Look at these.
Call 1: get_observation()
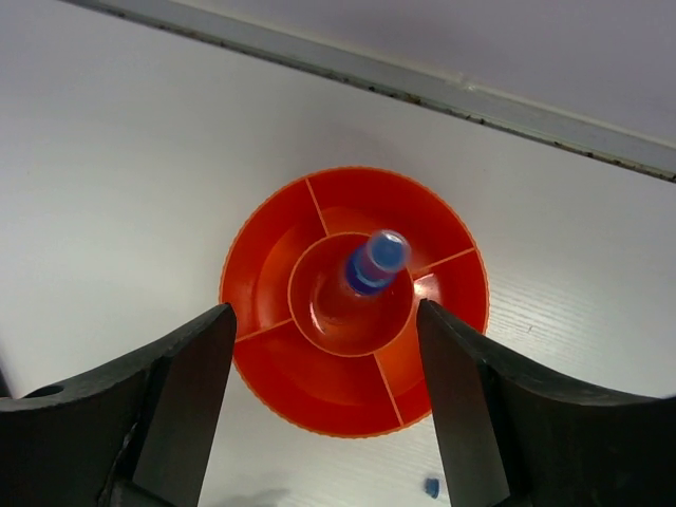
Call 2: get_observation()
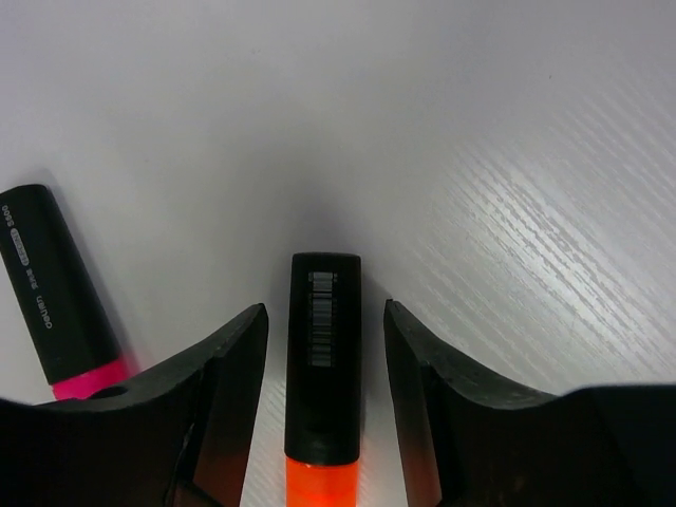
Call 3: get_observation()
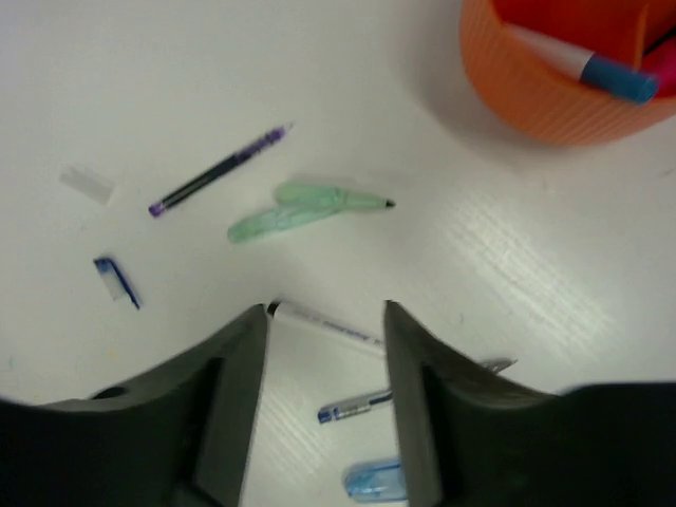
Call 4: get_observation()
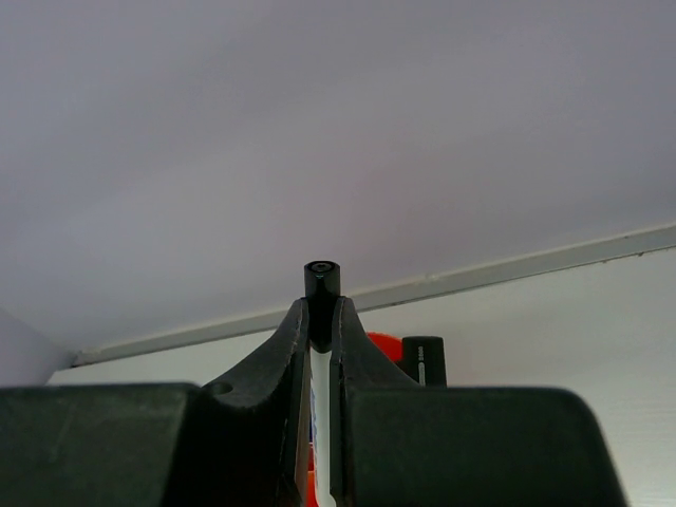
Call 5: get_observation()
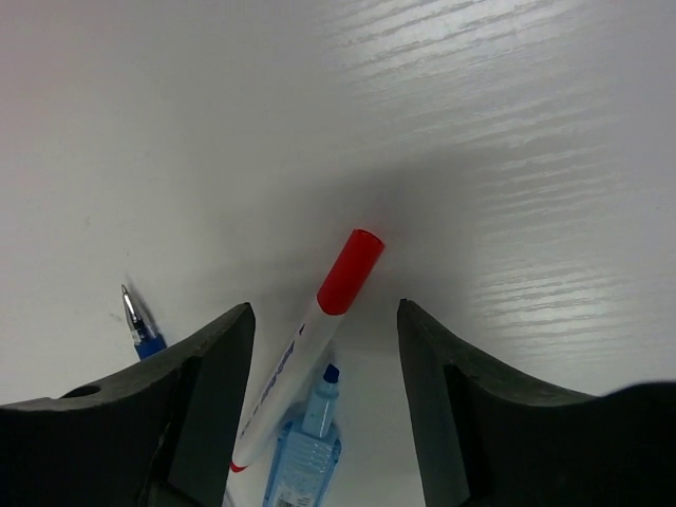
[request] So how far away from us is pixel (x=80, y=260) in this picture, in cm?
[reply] Around 17.7 cm.
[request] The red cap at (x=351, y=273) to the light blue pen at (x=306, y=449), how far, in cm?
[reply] They're about 8.1 cm apart.
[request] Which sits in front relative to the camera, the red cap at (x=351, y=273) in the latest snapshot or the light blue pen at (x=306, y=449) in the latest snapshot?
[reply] The red cap, I think.
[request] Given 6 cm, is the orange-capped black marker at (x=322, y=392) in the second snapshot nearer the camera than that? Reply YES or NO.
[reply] NO
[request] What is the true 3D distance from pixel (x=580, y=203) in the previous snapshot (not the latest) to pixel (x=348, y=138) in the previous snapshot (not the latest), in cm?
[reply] It comes to 21.6 cm.
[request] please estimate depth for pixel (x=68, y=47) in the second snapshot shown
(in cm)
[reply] 15.3 cm, roughly.
